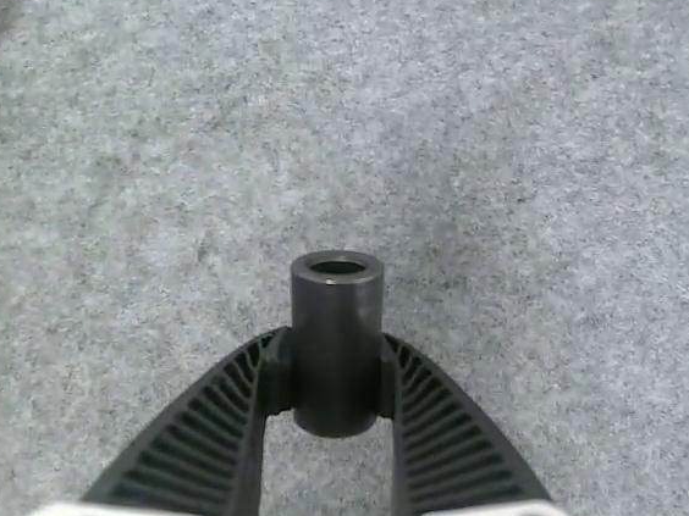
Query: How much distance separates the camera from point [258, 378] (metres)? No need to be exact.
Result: 0.11 m
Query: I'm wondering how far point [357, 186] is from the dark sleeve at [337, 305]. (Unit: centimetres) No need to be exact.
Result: 15 cm
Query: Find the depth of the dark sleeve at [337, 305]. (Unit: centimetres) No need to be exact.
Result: 12 cm
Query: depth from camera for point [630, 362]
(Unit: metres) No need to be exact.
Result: 0.23 m
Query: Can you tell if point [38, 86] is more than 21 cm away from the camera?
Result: yes
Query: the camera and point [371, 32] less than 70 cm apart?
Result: yes
